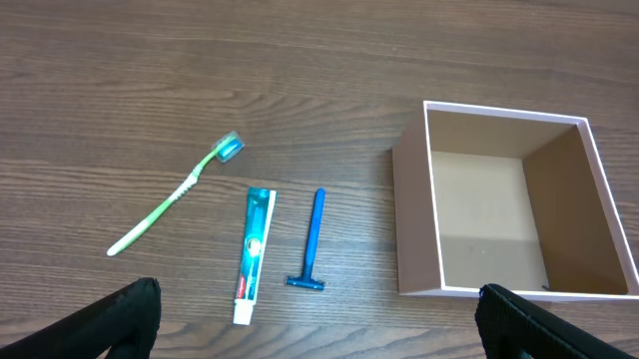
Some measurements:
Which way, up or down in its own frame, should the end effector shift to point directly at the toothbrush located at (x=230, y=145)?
down
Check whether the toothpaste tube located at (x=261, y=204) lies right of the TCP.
no
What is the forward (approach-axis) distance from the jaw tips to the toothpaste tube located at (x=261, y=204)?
0.246m
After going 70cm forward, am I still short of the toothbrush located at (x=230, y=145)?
no
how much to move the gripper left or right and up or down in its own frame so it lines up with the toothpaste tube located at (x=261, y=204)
left 0.067m and down 0.114m
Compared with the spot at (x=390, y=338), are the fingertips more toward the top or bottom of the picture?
top
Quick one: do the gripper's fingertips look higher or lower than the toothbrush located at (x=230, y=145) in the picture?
lower
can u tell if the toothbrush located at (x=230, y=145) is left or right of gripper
left
